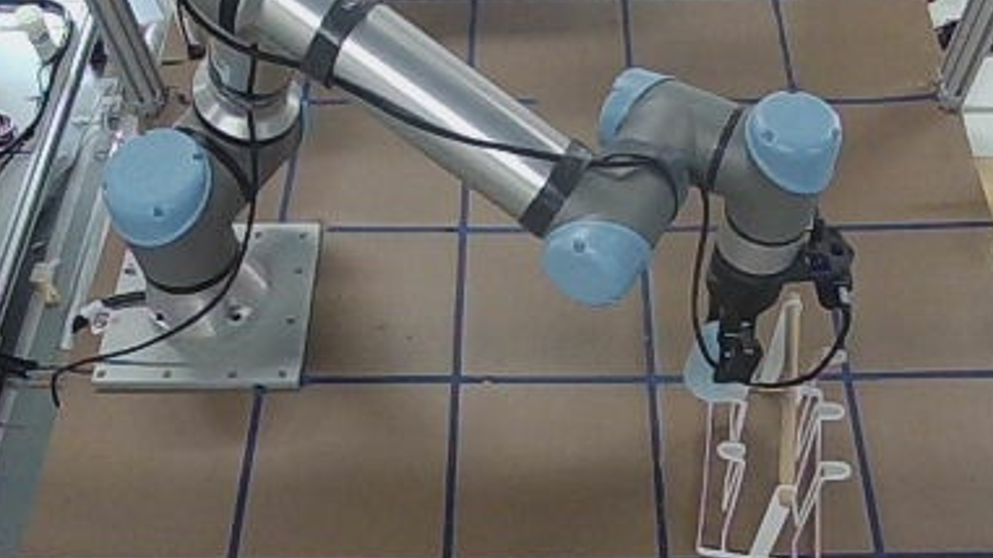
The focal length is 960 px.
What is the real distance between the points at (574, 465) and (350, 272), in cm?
40.7
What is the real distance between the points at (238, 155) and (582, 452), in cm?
51.7
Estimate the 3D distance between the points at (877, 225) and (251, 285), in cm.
82.0
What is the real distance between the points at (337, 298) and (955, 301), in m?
0.79
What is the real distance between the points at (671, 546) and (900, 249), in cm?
53.6
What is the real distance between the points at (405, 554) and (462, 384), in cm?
22.8
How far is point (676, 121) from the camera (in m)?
0.78
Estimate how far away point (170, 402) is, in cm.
116.1
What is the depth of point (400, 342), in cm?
120.8
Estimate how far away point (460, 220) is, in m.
1.31
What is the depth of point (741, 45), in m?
1.47
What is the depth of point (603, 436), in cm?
114.0
